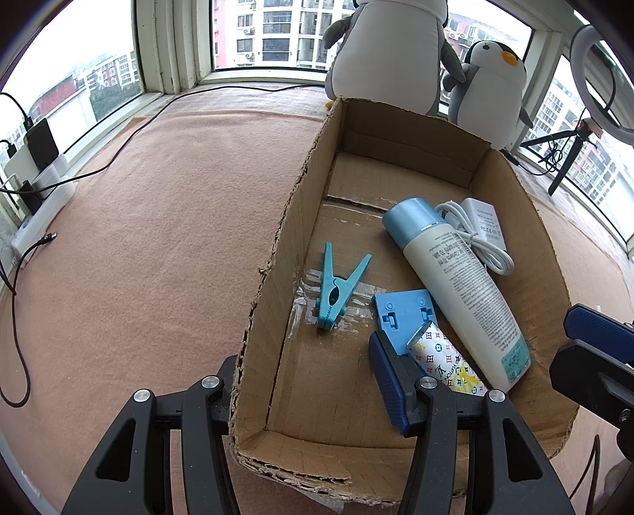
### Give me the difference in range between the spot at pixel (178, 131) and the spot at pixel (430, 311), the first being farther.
Approx. 11.5 cm.

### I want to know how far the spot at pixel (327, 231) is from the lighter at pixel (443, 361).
Approx. 11.2 cm.

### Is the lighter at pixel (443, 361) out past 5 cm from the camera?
Yes.

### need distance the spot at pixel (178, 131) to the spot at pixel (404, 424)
Approx. 36.9 cm.

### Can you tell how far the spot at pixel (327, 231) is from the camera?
Approx. 16.8 cm.

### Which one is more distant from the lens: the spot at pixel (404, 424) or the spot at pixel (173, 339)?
The spot at pixel (173, 339).

